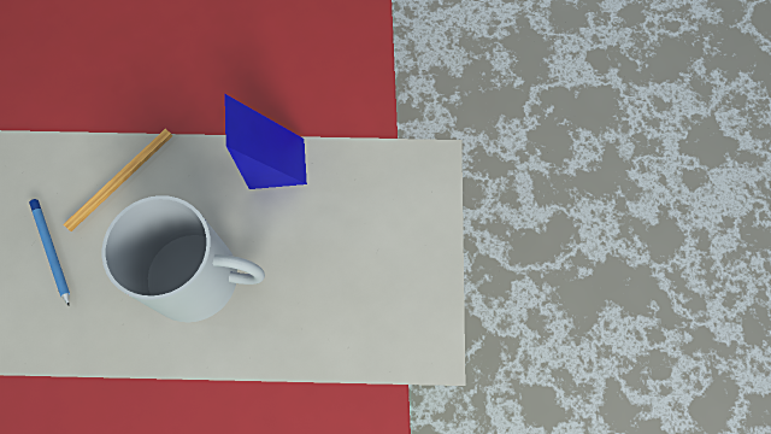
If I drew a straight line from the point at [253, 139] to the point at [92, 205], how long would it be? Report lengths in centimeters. 19
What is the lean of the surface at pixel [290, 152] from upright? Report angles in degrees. 29
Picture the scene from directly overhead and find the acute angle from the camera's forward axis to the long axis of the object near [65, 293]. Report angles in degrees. 26
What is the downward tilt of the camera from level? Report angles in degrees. 72
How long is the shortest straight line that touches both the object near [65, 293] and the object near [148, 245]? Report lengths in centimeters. 7
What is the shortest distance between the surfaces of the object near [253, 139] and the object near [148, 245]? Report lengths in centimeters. 6
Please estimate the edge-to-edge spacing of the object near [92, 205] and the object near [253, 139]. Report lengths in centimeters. 8
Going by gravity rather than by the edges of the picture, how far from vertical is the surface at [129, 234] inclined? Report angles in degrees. 0
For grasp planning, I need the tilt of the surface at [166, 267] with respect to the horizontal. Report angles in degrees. 0
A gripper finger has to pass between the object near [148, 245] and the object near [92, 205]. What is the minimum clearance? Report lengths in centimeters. 8
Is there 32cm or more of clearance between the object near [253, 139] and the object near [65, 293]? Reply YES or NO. NO
